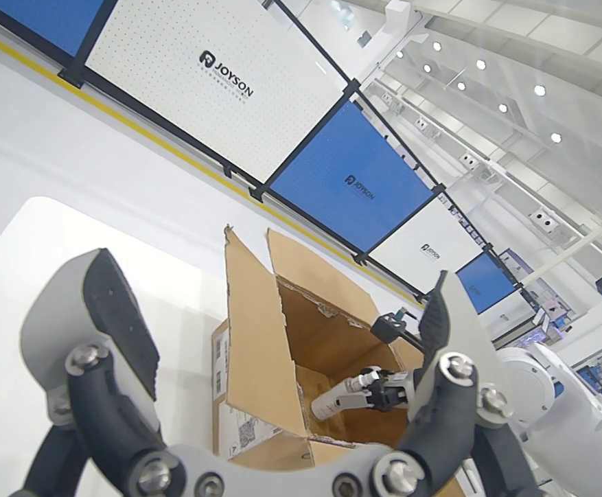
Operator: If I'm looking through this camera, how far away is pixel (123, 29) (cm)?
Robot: Looks like 183.6 centimeters.
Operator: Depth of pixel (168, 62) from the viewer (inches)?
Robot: Its depth is about 79.4 inches.
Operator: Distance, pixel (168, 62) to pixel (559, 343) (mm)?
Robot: They're about 7101 millimeters apart.
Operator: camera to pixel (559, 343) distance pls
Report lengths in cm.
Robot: Around 574.6 centimeters.
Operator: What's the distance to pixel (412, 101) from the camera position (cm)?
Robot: Somewhere near 801.4 centimeters.
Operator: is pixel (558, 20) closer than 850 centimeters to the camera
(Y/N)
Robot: Y
